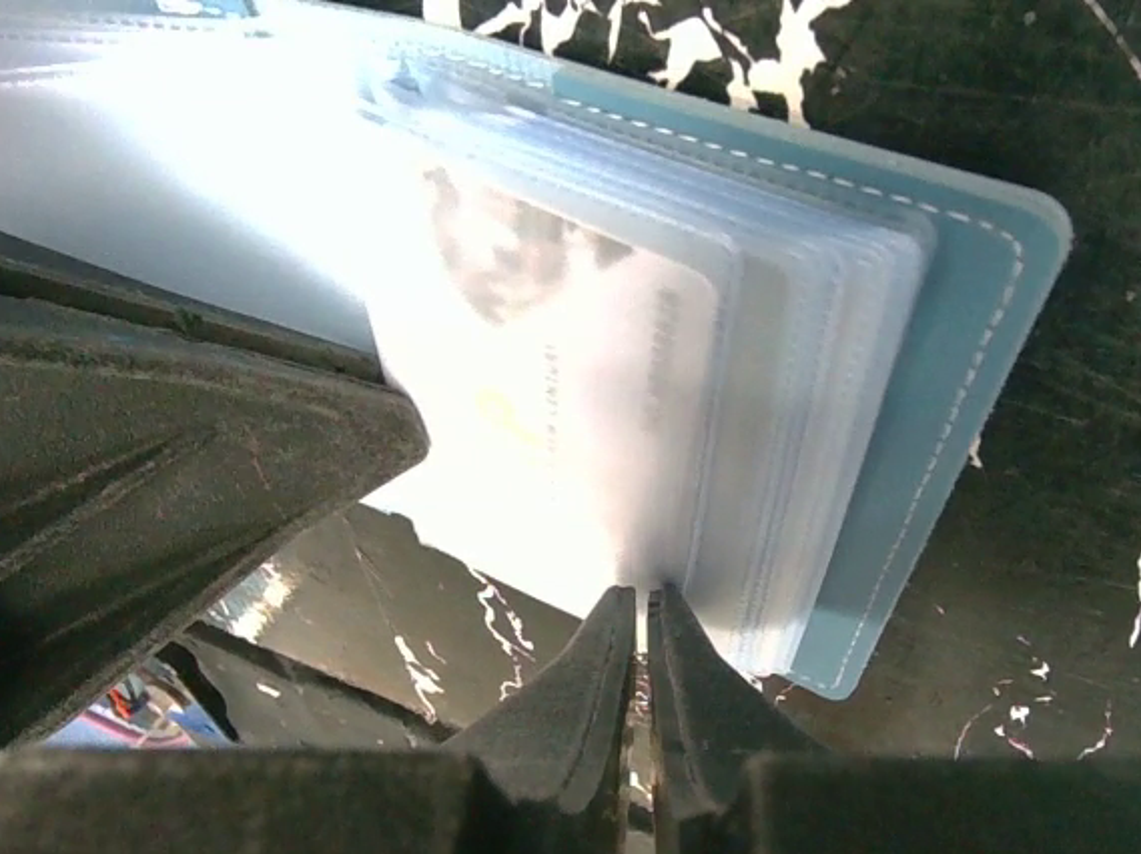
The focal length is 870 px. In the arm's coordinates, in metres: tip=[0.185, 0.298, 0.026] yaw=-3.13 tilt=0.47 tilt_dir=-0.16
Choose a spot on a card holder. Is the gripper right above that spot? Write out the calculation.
Card holder: pixel (971, 301)
Spot straight below the gripper: (645, 588)
Error right in the picture: about 0.038 m
Error up in the picture: about 0.064 m
Picture right, in the arm's axes = (cos(yaw), sin(yaw)) = (cos(-3.13), sin(-3.13)) = (-1.000, -0.012)
Picture up, in the arm's axes = (-sin(yaw), cos(yaw)) = (0.012, -1.000)
Move = error right * picture right + error up * picture up = 0.038 * (-1.000, -0.012) + 0.064 * (0.012, -1.000) = (-0.037, -0.064) m
New position = tip + move = (0.185, 0.298) + (-0.037, -0.064) = (0.148, 0.234) m
Distance to move = sqrt((-0.037)^2 + (-0.064)^2) = 0.074 m
Lined up (within 0.02 m)? 0.074 >= 0.02, so no
